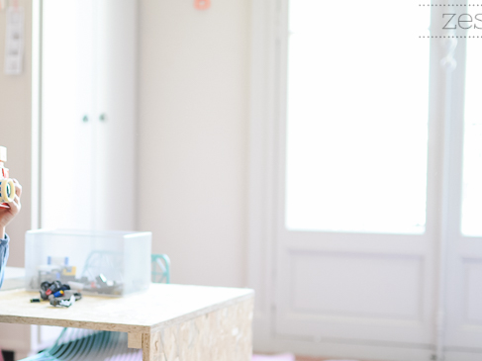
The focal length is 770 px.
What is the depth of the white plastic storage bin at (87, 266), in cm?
219.9
